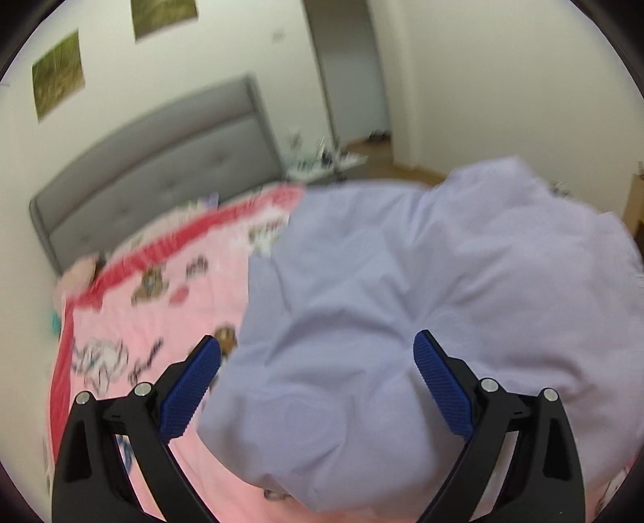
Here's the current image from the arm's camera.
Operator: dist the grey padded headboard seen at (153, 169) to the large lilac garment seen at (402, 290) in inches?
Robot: 53.0 inches
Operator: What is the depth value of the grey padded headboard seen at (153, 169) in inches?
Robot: 38.9 inches
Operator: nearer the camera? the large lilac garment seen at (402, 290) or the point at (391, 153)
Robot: The large lilac garment seen at (402, 290)
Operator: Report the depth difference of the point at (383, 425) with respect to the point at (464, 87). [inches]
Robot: -45.6 inches
